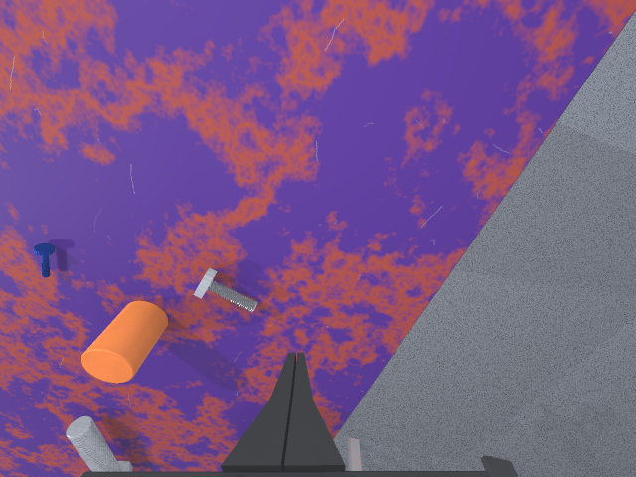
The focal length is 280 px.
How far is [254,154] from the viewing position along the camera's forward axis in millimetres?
151

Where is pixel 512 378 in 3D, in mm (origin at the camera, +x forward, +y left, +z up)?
(1473, -1011, -727)

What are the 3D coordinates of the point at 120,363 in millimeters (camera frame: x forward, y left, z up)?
(172, 120, -76)

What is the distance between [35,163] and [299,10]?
0.539 ft

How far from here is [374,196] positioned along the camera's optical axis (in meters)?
0.16

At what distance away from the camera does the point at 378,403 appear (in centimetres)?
162.5

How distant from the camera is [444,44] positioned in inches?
4.92

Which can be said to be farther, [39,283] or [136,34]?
[39,283]

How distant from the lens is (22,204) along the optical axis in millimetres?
171

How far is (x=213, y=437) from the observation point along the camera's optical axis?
29.4 cm

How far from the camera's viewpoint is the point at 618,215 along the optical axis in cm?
102.1

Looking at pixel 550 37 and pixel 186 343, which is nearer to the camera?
pixel 550 37

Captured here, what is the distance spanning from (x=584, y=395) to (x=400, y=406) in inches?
38.12

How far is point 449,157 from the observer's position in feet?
0.49

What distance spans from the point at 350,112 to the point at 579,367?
1.95 m

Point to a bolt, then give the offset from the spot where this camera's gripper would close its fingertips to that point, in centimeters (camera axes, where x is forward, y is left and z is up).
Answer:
(223,291), offset (4.6, 5.2, 2.6)

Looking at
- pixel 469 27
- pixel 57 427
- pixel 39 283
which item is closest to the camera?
pixel 469 27

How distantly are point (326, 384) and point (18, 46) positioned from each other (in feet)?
0.93

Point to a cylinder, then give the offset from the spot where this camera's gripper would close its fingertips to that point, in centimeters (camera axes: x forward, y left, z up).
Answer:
(125, 342), offset (3.9, 11.0, -0.5)
